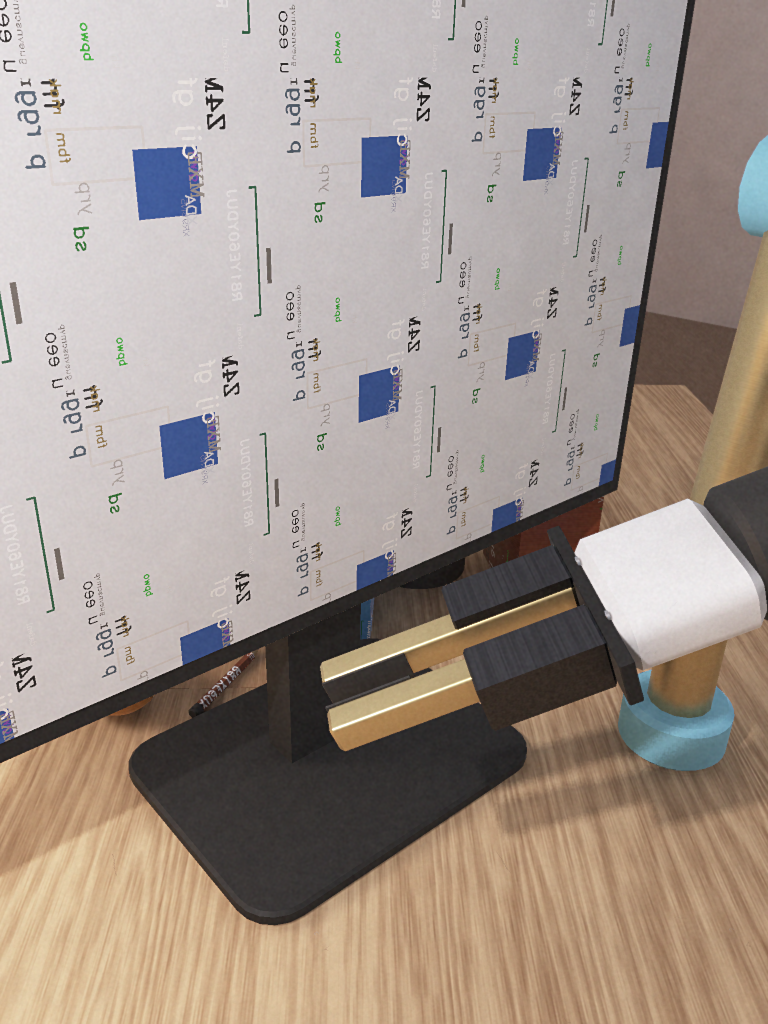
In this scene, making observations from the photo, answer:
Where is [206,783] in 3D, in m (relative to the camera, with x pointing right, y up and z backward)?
(-0.109, -0.167, -0.554)

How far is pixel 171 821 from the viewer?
0.527m

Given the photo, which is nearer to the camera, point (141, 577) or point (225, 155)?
point (225, 155)

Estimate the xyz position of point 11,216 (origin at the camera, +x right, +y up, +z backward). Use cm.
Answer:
(-13.7, 10.9, -33.2)

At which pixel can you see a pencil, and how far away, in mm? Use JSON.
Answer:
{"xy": [222, 684], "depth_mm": 643}

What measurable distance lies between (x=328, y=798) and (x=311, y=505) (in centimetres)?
18.7

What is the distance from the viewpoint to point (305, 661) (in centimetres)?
54.4

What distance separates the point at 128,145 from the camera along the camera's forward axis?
1.150 feet

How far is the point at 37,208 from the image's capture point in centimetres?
33.7

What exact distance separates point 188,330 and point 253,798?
0.292m

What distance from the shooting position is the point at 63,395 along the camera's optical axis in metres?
0.371

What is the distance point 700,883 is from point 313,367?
0.359 meters

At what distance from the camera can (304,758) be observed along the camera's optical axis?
0.575 meters

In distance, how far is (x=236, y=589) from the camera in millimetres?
472

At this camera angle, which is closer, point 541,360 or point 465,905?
point 465,905

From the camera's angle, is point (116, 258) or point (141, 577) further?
point (141, 577)

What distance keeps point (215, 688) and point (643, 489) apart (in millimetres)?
534

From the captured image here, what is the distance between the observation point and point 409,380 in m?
0.499
